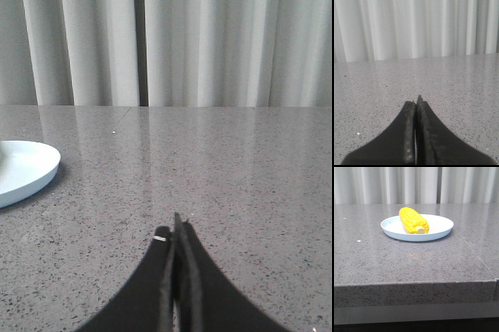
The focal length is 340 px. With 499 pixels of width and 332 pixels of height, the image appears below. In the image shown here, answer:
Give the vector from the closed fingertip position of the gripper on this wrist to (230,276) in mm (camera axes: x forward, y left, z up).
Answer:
(136, -44, -52)

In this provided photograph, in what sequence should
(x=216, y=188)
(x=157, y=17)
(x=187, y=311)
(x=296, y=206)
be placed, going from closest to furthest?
(x=187, y=311), (x=296, y=206), (x=216, y=188), (x=157, y=17)

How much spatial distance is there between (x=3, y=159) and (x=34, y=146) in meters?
0.04

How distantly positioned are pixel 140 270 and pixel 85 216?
0.26m

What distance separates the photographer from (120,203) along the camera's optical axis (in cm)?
35.8

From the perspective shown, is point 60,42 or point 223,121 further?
point 60,42

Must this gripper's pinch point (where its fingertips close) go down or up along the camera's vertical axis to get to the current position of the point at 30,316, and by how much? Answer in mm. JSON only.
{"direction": "down", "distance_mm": 67}

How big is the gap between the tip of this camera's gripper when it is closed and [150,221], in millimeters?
209

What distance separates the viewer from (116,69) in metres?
0.76

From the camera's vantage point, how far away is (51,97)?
0.80m

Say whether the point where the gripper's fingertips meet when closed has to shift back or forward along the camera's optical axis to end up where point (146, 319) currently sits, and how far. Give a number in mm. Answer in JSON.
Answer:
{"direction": "back", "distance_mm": 52}

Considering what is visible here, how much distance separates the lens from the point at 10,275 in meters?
0.26

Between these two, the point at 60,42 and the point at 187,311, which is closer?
the point at 187,311

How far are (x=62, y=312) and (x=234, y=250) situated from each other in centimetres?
13.7

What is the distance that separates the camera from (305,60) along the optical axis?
71.1 centimetres

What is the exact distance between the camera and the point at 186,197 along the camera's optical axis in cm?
36.6

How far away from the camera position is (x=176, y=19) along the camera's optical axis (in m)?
0.72

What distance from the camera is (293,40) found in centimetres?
70.1

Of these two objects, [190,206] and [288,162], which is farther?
[288,162]

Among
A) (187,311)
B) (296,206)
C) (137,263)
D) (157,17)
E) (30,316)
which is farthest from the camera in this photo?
(157,17)

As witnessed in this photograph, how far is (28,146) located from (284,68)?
1.785 feet

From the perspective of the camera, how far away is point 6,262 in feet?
0.90

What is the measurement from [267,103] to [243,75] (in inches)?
3.29

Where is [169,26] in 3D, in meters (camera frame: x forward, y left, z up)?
(0.719, -0.008, 0.297)

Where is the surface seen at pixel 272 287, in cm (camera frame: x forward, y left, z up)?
(24.3, -7.5, -8.5)

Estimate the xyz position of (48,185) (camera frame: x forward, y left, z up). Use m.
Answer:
(0.399, 0.136, -0.023)

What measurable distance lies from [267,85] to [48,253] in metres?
0.60
